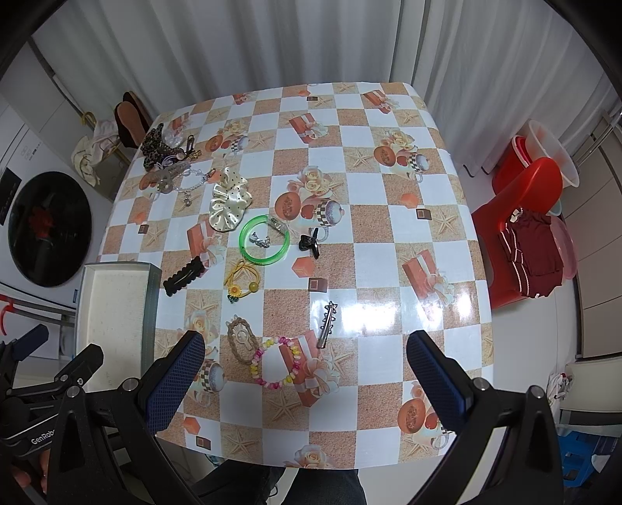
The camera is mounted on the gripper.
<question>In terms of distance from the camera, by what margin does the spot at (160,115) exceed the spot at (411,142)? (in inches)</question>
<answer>5.1</answer>
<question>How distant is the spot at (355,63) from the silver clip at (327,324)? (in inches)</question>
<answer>32.4</answer>
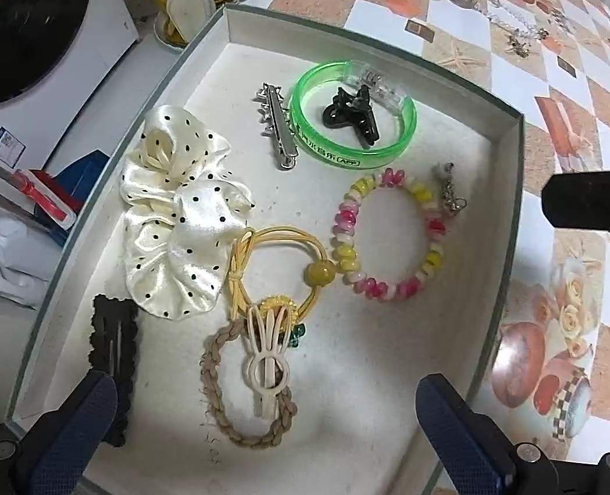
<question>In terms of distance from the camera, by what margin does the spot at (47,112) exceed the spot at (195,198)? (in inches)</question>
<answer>21.0</answer>
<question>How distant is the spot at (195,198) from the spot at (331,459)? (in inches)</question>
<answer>5.7</answer>
